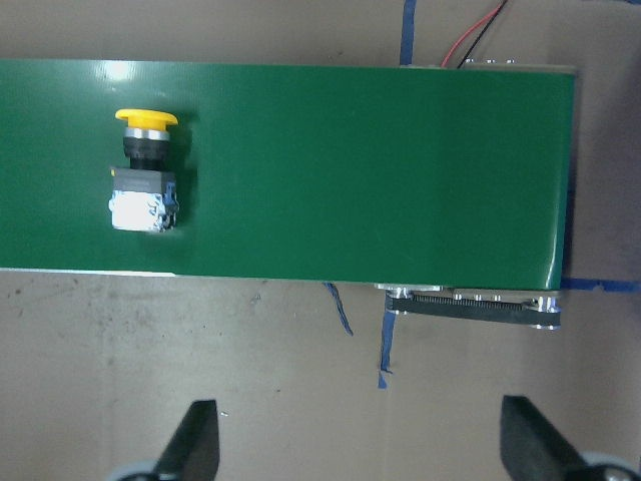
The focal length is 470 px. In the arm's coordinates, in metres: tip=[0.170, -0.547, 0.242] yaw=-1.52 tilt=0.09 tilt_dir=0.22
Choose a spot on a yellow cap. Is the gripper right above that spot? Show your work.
Yellow cap: pixel (141, 119)
Going straight down, the gripper lands at: (342, 301)
Error right in the image: about -0.134 m
Error up in the image: about 0.140 m
Image right, in the arm's axes = (cos(yaw), sin(yaw)) = (cos(-1.52), sin(-1.52)) = (0.051, -0.999)
Image up, in the arm's axes = (-sin(yaw), cos(yaw)) = (0.999, 0.051)
Move = error right * image right + error up * image up = -0.134 * (0.051, -0.999) + 0.140 * (0.999, 0.051) = (0.133, 0.141) m
New position = tip + move = (0.170, -0.547) + (0.133, 0.141) = (0.303, -0.406) m
Length of the move = sqrt(0.133^2 + 0.141^2) = 0.194 m
Lined up (within 0.02 m)? 0.194 >= 0.02, so no
